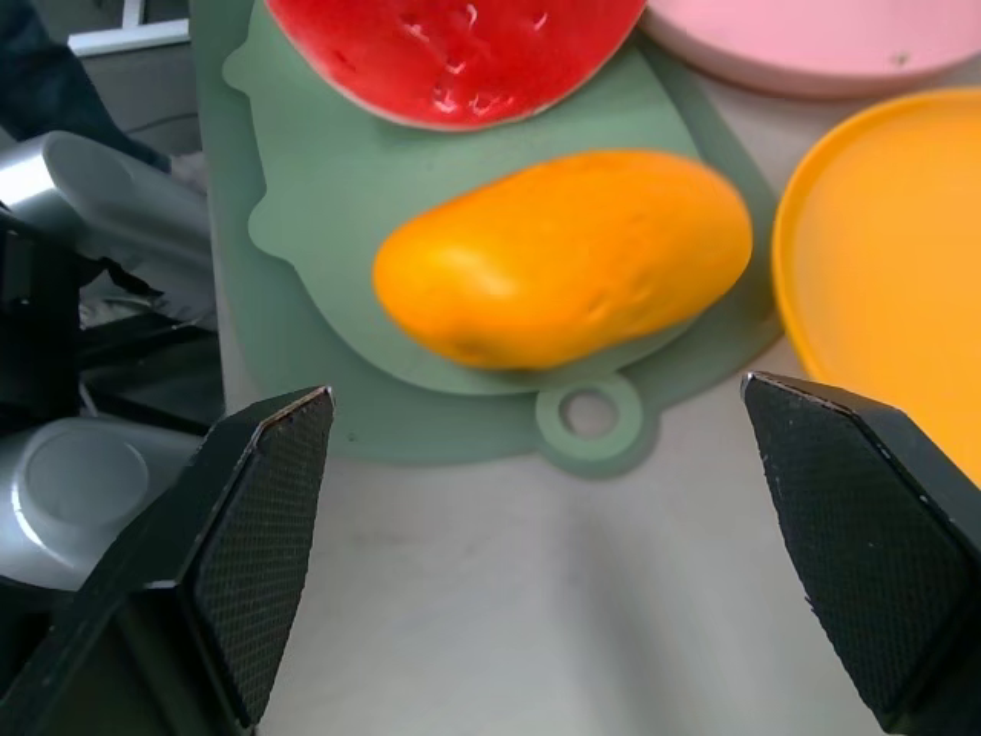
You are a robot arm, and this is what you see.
Would the mango at <566, 258> make it through a 3 cm-wide passage? True or false?
=> false
The mango at <566, 258> — depth? A rough figure will do.
=> 16 cm
Give an estimate of the overall length of the mango at <566, 258>. A rough figure will do.
=> 11 cm
